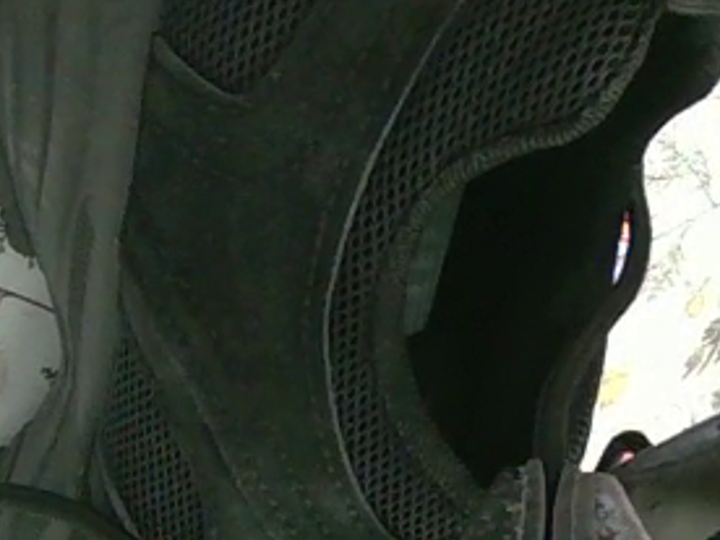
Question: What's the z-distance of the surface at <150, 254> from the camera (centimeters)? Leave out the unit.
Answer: 17.5

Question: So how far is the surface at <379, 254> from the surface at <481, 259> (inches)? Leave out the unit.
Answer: 2.6

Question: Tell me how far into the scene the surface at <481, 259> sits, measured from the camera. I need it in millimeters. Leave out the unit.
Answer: 220

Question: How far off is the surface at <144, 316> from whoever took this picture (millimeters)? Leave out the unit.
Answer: 178

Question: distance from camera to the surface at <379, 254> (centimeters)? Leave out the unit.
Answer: 15.9

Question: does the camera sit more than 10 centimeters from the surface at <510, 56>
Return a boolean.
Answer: true

